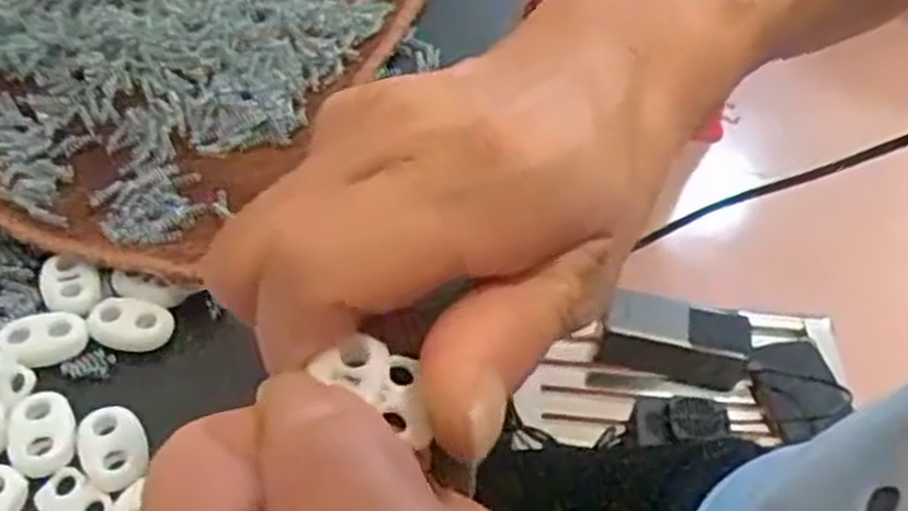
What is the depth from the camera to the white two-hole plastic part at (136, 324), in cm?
23.2
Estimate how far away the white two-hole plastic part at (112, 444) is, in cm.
20.5
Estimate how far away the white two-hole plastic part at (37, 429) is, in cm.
20.6
